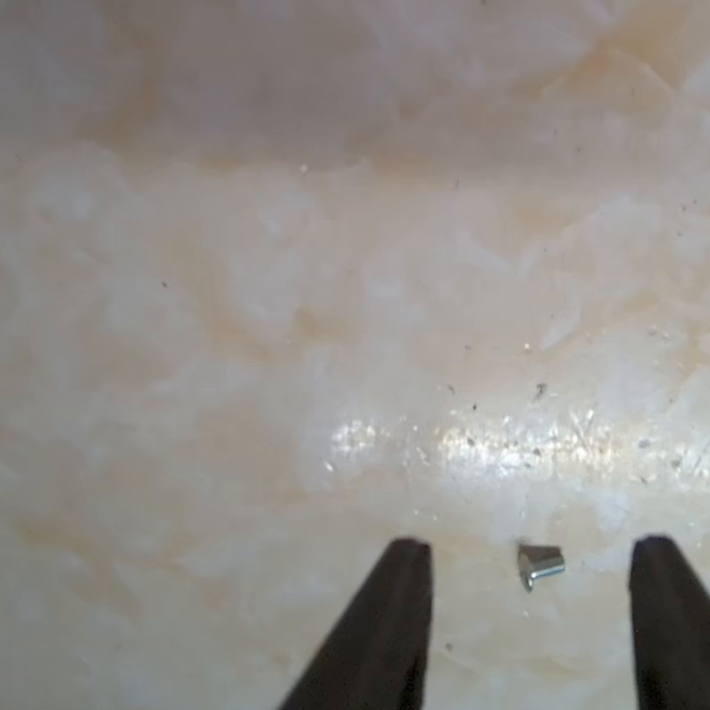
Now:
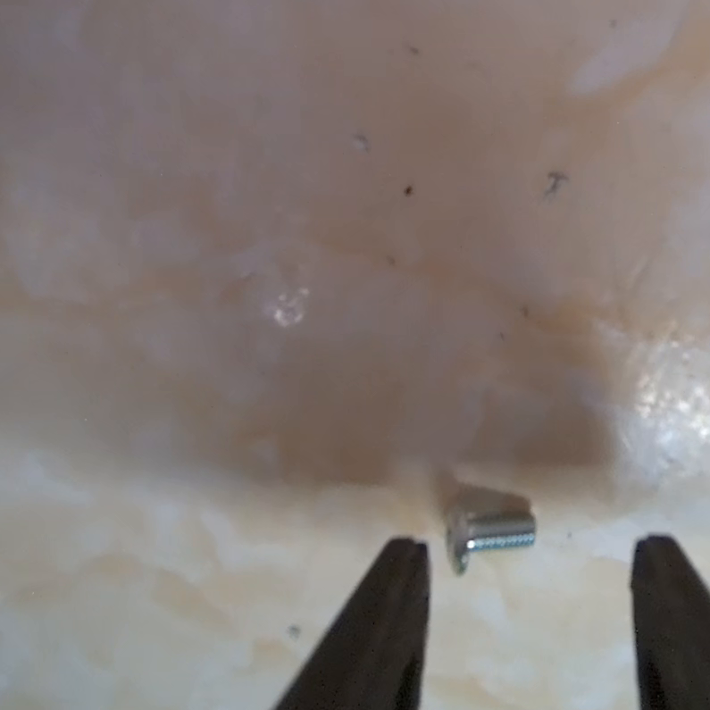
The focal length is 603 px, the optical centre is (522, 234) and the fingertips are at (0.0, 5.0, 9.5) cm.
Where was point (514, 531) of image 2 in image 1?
[554, 563]
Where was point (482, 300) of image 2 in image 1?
[516, 451]
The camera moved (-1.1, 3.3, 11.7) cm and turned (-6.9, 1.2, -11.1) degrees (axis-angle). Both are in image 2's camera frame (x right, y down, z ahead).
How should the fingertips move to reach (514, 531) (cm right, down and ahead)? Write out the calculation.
Match in image 1: (554, 563)
Lens distortion: small, but non-square pixels can throw off triangulation
Depth ≈ 11.2 cm
Right of the camera ≈ -0.2 cm
Down from the camera ≈ 5.2 cm
From the fingertips = (right, down, depth) − fingertips = (-0.2, 5.2, 11.2) − (0.0, 5.0, 9.5) = (-0.2, 0.2, 1.7) cm
Would the fingertips close on that exact spot? maybe
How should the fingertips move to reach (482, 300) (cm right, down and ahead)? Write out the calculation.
Match in image 1: (516, 451)
Lens distortion: small, but non-square pixels can throw off triangulation
Depth ≈ 10.2 cm
Right of the camera = (x − centre x) × depth ÷ focal length = (482 − 522) × 10.2 ÷ 603 = -0.7 cm
Down from the camera = (y − centre y) × depth ÷ focal length = (300 − 234) × 10.2 ÷ 603 = 1.1 cm
From the fingertips = (right, down, depth) − fingertips = (-0.7, 1.1, 10.2) − (0.0, 5.0, 9.5) = (-0.7, -3.9, 0.7) cm
Would the fingertips close on that exact spot? no
